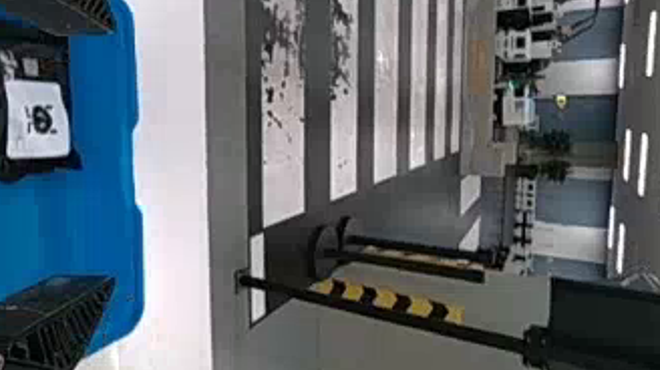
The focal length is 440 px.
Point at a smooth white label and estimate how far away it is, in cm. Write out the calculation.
Position in the image: (39, 121)
Opposite edges: (36, 82), (38, 156)
Size in the image = √((38 − 36)² + (156 − 82)²) = 74 px
Actual size ≈ 6.4 cm
Depth = focal length × actual size ÷ size in the image = 440 × 6.4 ÷ 74 = 38.1 cm
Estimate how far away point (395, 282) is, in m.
2.533
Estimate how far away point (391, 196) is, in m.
3.660
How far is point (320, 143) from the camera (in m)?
2.539
